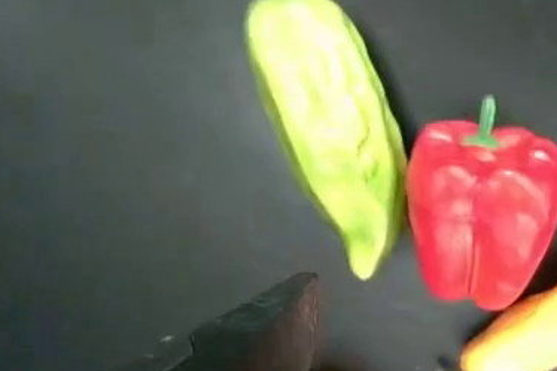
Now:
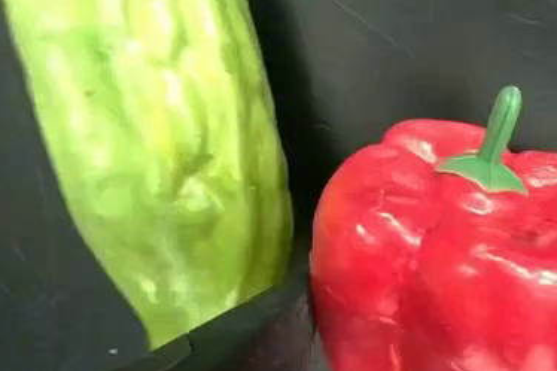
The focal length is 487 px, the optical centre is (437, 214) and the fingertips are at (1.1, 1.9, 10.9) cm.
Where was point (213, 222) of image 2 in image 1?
[376, 170]
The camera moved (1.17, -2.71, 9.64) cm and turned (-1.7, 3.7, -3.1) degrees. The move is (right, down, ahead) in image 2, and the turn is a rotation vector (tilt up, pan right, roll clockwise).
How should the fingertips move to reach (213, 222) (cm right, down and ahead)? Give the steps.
Match in image 1: (376, 170)
Lens distortion: small
Corrected for the turn = (376, 170) rotated by (1.7, -3.7, 3.1) degrees = (346, 151)
Parallax in x = 346 − 213 = 133 px
Pixels from centre = 346 − 437 = -91 px
Depth = (focal length × move right − pixels from centre × move ahead) ÷ parallax = (487 × 1.17 − (-91) × 9.64) ÷ 133 = (569.79 − (-877.24)) ÷ 133 = 1447.03 ÷ 133 = 10.9 cm
Right of the camera = (x − centre x) × depth ÷ focal length = (213 − 437) × 10.9 ÷ 487 = -5.0 cm
Down from the camera = (y − centre y) × depth ÷ focal length = (222 − 214) × 10.9 ÷ 487 = 0.2 cm
From the fingertips = (right, down, depth) − fingertips = (-5.0, 0.2, 10.9) − (1.1, 1.9, 10.9) = (-6.1, -1.7, 0.0) cm
Would the fingertips close on that exact spot? no
